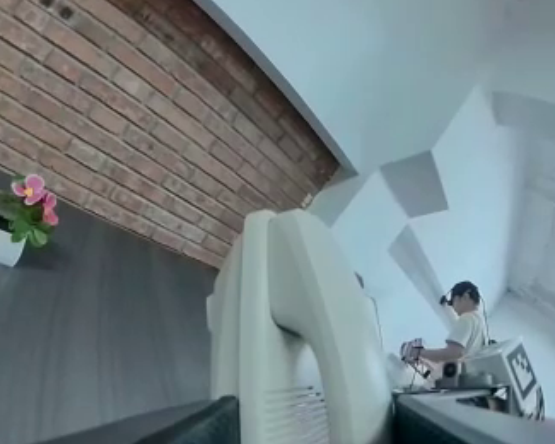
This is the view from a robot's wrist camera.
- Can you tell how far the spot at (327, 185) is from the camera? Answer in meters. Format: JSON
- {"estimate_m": 1.122}
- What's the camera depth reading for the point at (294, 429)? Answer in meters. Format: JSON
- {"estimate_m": 0.078}
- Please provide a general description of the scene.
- A pale, smooth object with a looped shape stands out in the foreground, between the dark gripper fingers. A potted plant with pink flowers is at the left on a dark grey surface, near a brick wall. In the background at the right, a person in a white top and dark headwear is beside a table with equipment, in a room with white walls.
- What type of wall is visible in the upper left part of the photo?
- It is a brick wall in reddish-brown tones.
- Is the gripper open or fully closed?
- The gripper is not fully closed, as its fingers are apart with a pale object between them.
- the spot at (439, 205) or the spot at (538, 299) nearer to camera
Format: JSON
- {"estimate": "spot at (439, 205)"}
